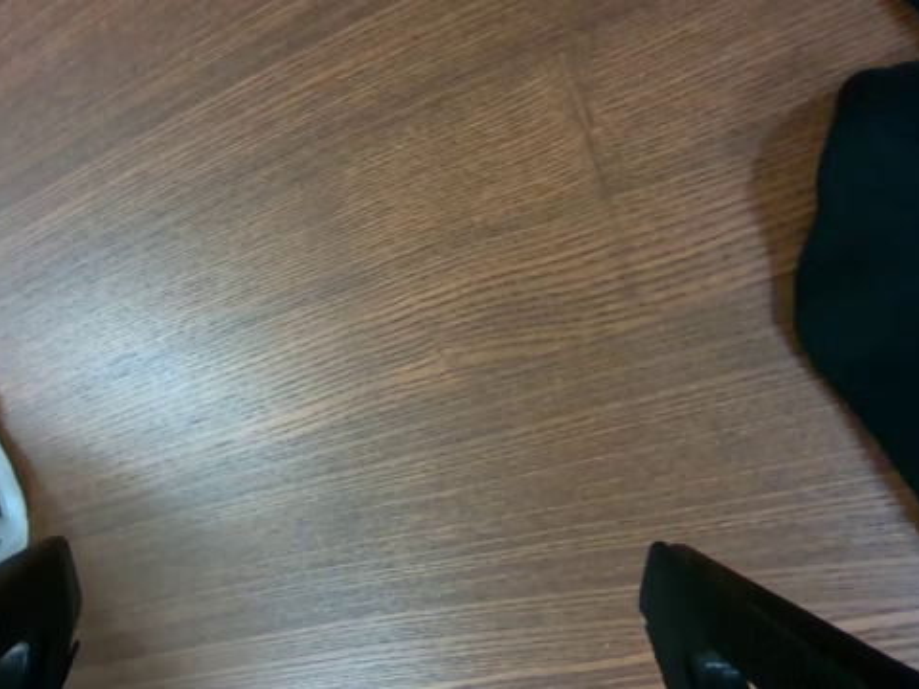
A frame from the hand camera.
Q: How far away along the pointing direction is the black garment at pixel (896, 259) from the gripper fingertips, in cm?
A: 11.4cm
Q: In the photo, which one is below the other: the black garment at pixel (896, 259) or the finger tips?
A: the finger tips
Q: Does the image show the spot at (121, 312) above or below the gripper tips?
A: above
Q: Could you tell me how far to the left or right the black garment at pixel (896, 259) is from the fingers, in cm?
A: 16.2cm to the right
